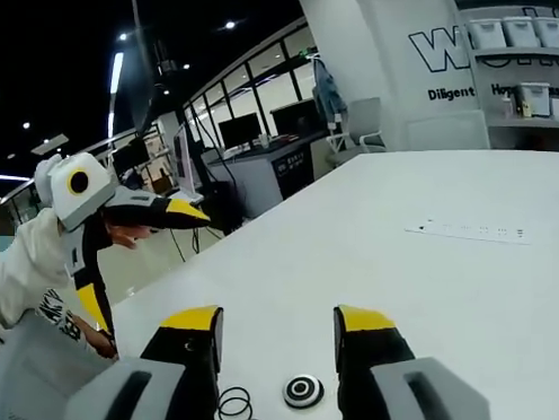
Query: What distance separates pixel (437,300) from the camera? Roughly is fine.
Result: About 259 millimeters
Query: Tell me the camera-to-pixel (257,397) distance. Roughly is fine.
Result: About 217 millimeters
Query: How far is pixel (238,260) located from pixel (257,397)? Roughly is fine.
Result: About 344 millimeters
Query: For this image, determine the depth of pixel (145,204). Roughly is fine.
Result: About 226 millimeters
